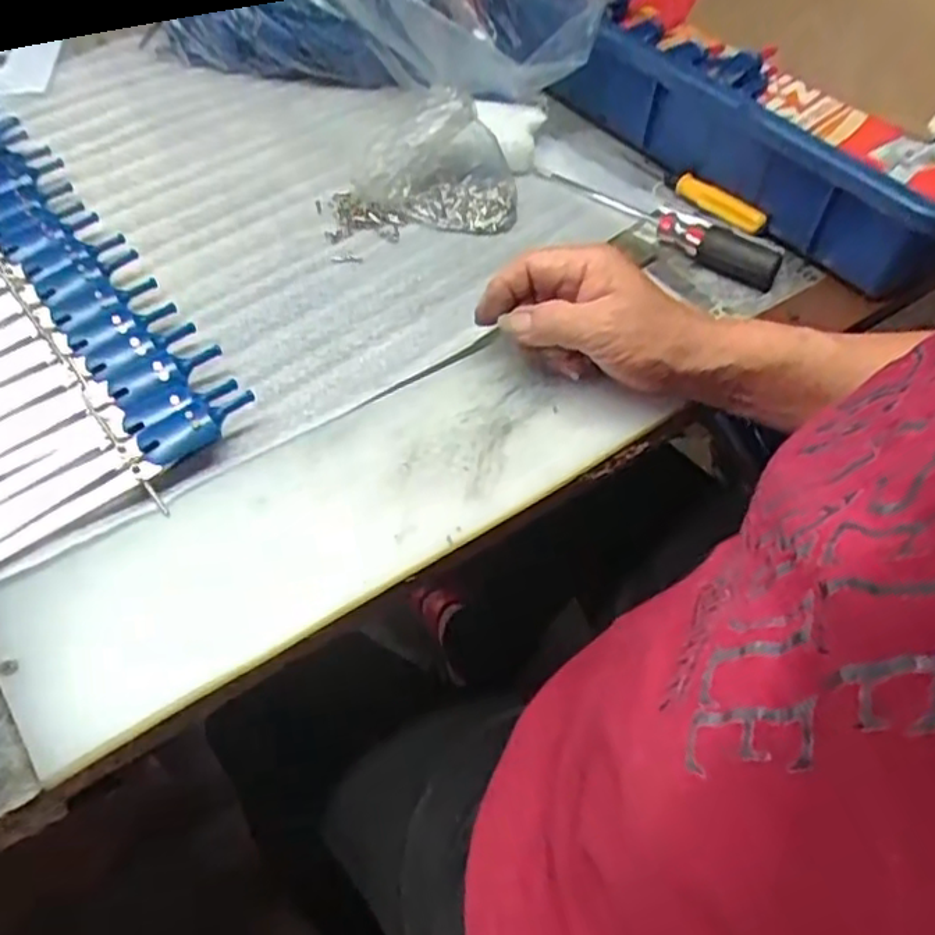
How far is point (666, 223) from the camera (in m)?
0.50
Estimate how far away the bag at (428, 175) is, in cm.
47.6
